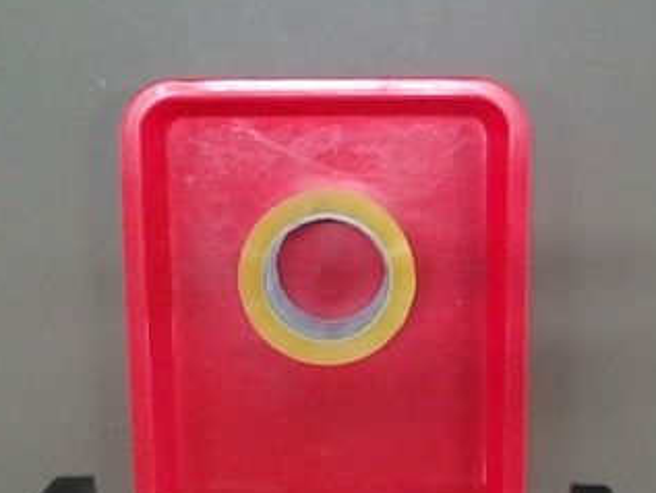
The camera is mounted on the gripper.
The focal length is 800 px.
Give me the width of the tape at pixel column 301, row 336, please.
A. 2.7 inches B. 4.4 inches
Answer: B
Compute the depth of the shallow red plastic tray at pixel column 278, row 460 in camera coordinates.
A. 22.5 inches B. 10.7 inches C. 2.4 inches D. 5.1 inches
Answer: A
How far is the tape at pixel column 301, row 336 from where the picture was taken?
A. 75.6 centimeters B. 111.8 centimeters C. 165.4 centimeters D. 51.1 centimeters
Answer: D
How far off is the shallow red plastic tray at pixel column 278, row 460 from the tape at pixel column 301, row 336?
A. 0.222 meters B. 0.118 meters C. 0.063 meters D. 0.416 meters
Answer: B
